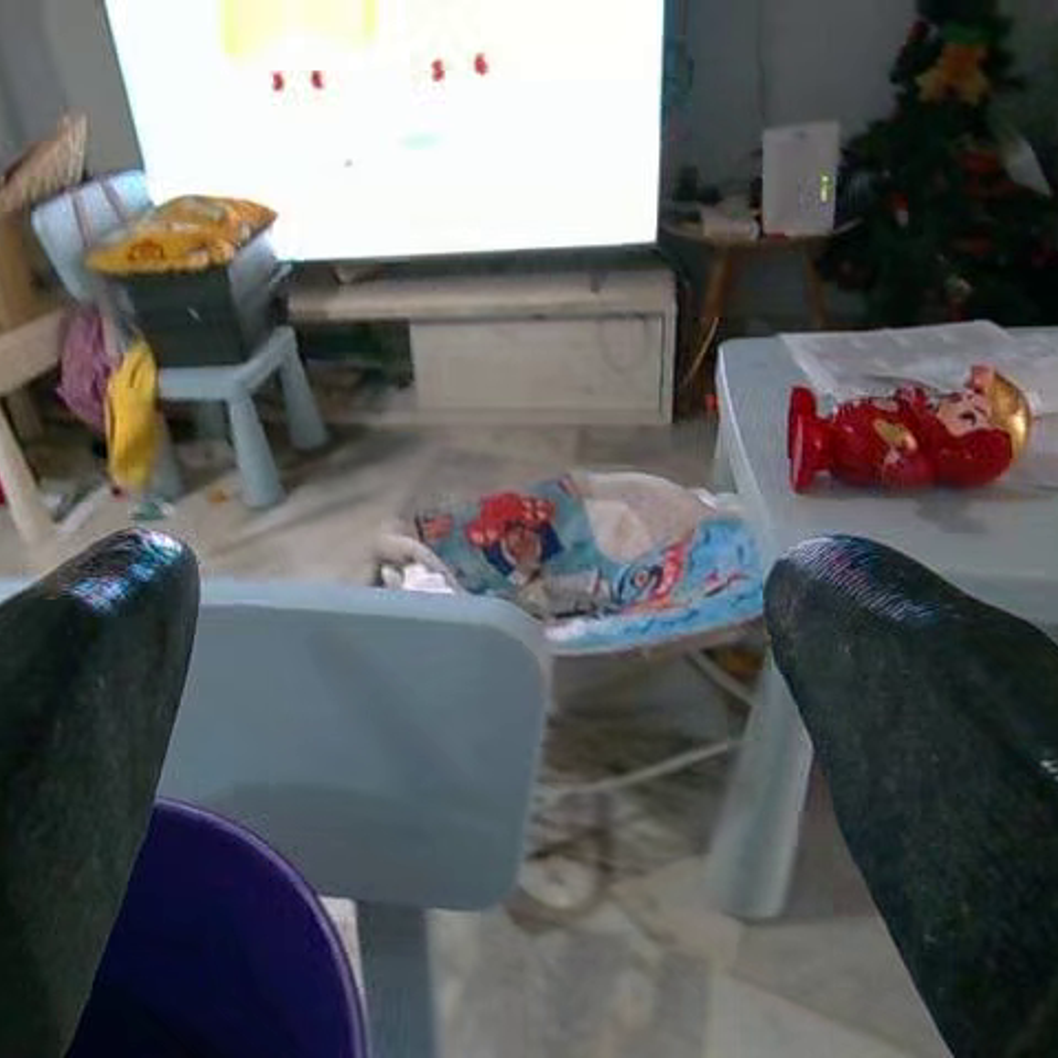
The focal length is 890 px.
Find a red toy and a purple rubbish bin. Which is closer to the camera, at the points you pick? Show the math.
Red toy: at (918, 439), depth ≈ 75.1 cm
Purple rubbish bin: at (236, 904), depth ≈ 39.7 cm
Depths: 39.7 < 75.1
Closer: purple rubbish bin
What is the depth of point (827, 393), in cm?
95.1
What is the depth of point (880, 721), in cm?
8.0
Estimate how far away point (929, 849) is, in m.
0.073
